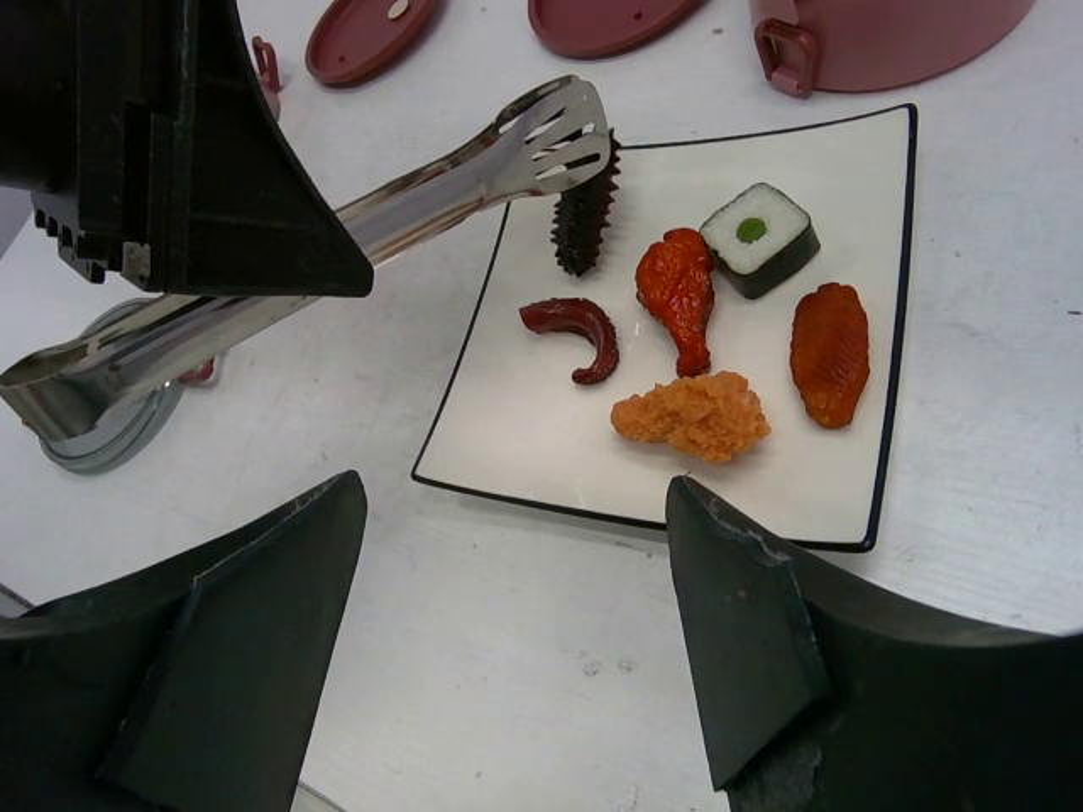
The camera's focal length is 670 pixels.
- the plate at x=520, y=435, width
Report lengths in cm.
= 22.0
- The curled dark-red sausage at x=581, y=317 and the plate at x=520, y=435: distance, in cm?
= 6.8
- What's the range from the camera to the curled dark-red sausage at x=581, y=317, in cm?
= 34.1
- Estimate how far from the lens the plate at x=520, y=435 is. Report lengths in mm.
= 336
